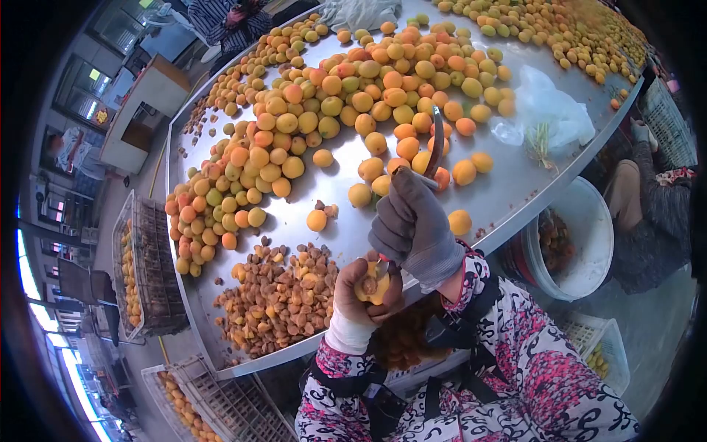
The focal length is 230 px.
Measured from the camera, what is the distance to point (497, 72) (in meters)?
0.378

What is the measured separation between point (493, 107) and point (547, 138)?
0.473 feet

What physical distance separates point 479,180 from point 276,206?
436 mm

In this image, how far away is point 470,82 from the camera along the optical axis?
0.384 metres

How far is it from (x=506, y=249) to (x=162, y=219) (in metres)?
1.238

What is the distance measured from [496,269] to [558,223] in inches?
11.09

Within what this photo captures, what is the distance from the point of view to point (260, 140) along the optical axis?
40.4cm

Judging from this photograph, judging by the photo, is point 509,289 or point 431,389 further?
point 431,389

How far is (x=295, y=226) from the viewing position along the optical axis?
461mm

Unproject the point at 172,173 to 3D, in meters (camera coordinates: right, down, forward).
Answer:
(-0.720, -0.200, 0.610)

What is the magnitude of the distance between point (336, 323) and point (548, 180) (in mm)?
478

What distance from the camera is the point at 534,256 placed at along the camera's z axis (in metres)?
0.391

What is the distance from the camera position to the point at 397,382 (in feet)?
1.549

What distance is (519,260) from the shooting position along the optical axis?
0.494 m

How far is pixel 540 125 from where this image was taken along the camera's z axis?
0.354 meters

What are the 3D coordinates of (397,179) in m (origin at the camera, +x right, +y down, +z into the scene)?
(0.030, -0.042, 0.195)

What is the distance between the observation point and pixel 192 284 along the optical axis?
497mm

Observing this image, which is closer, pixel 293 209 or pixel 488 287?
pixel 488 287

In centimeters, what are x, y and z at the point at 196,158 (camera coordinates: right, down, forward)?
(-59.6, -24.3, 61.7)

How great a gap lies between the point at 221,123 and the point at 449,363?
1003 mm
